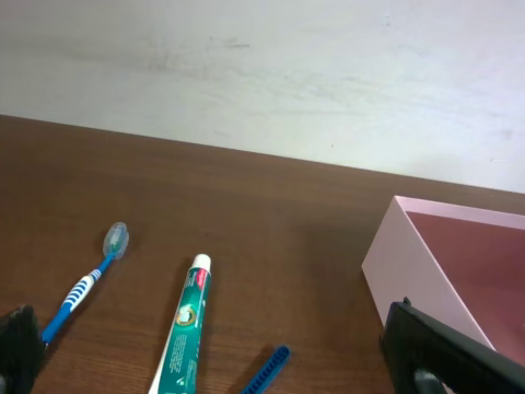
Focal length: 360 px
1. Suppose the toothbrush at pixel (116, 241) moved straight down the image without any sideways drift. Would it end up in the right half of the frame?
no
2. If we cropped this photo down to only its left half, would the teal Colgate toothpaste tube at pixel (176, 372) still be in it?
yes
